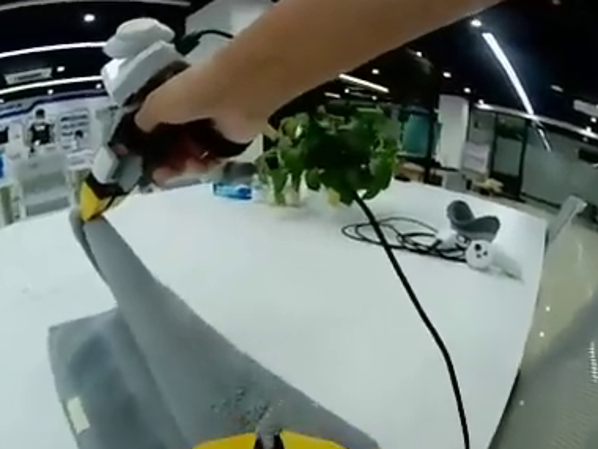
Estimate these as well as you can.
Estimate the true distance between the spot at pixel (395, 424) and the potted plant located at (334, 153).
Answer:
around 66.3cm
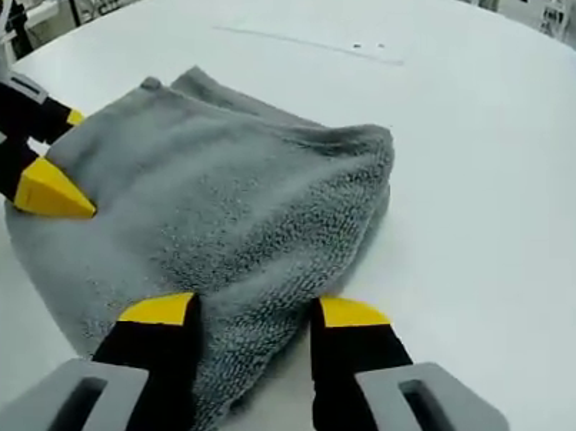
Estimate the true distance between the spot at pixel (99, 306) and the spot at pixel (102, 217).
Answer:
around 5.2cm
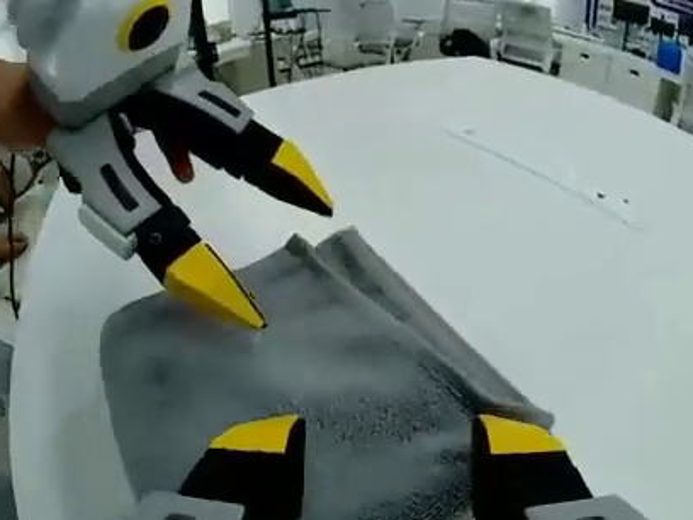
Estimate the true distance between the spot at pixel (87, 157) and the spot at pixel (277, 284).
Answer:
around 14.0cm
